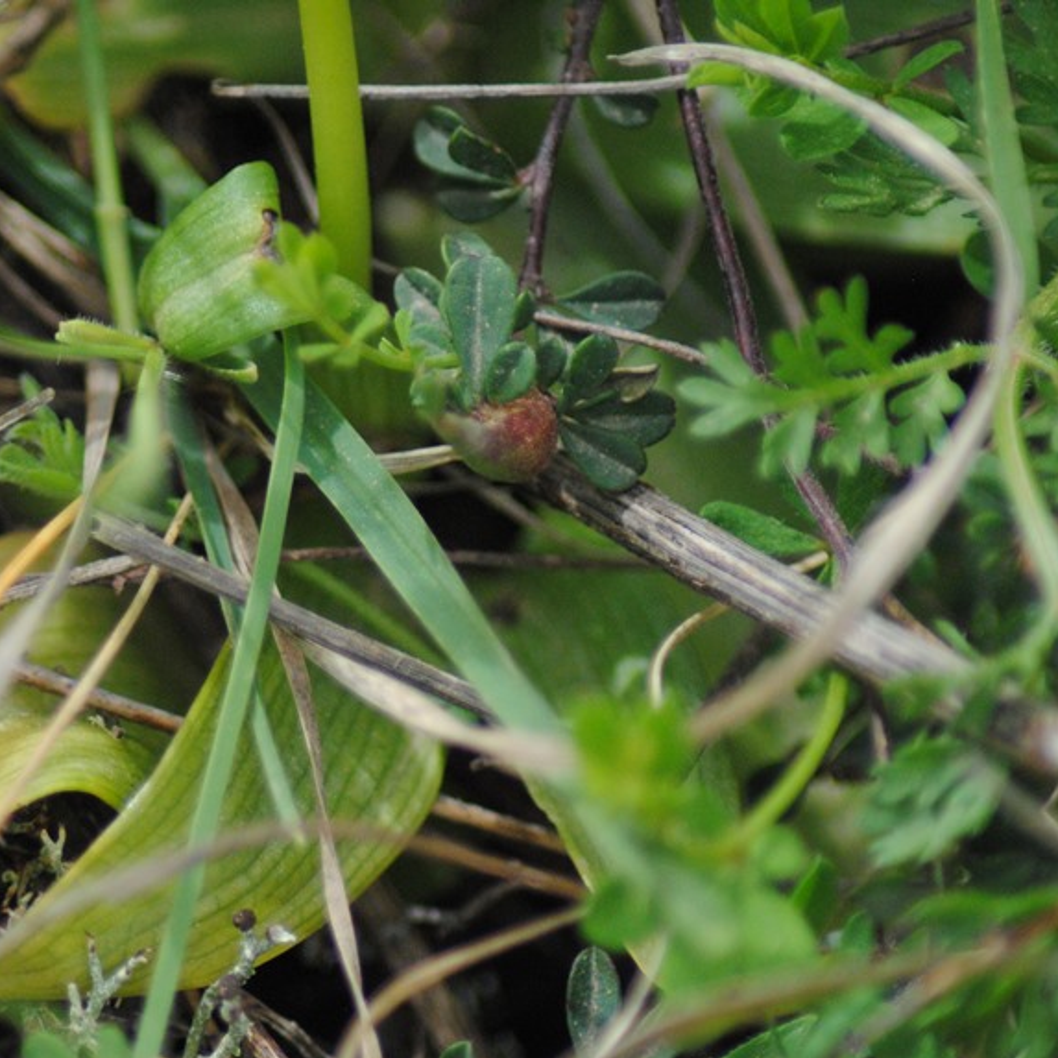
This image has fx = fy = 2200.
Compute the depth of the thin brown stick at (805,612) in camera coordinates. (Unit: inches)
7 inches
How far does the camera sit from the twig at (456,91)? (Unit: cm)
19 centimetres
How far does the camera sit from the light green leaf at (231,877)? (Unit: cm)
18 centimetres
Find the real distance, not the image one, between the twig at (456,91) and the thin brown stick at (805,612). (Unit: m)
0.06 metres
